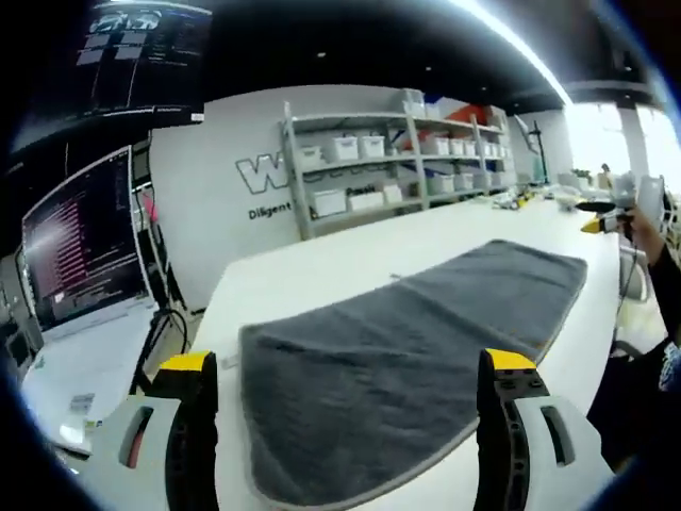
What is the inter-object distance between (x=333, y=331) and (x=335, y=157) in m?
2.21

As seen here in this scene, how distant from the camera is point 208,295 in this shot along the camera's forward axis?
7.883ft

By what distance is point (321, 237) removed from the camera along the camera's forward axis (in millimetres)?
1113

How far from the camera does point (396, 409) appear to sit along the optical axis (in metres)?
0.19

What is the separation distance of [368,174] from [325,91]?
56.04 inches

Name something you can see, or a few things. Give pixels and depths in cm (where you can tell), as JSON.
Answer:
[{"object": "monitor", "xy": [80, 250]}, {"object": "long dark grey towel", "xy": [404, 341], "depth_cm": 29.6}, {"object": "white table", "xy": [318, 266], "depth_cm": 70.4}]

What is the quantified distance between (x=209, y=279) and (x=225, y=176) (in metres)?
1.27

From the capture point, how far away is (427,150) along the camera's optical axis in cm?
292.5

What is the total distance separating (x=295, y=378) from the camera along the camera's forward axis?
260 millimetres

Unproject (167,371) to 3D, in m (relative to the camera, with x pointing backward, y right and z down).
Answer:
(-0.070, -0.082, 0.055)

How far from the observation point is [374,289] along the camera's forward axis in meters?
0.48

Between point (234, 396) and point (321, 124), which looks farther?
point (321, 124)

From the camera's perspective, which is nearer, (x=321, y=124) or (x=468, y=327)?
(x=468, y=327)

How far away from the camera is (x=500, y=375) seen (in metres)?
0.07

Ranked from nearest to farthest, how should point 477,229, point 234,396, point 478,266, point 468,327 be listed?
point 234,396 < point 468,327 < point 478,266 < point 477,229

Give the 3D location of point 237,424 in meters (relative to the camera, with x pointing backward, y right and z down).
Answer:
(-0.187, -0.125, 0.200)

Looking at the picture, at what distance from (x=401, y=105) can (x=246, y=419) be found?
11.288ft

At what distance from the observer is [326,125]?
239.0cm
